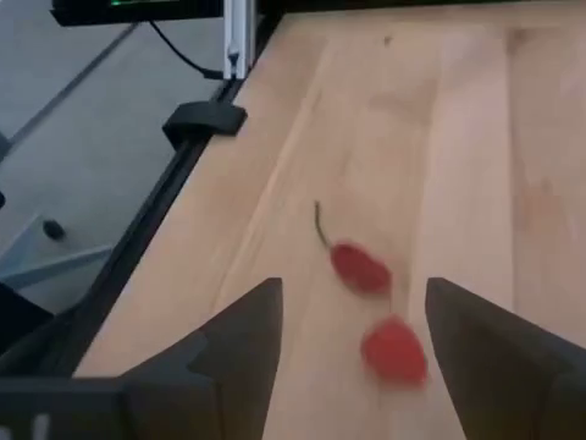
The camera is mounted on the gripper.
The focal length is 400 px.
- teleop here, will the red berry at (393, 350) fit between the pads at 0.7 inches open?
= No
- Tell me the distance from the viewpoint to the thin stem at (318, 223). Give it in inches. Just the number.
= 8.6
- How far from the thin stem at (318, 223) is the red berry at (393, 350)? Give it in inches. Just the number.
= 3.3
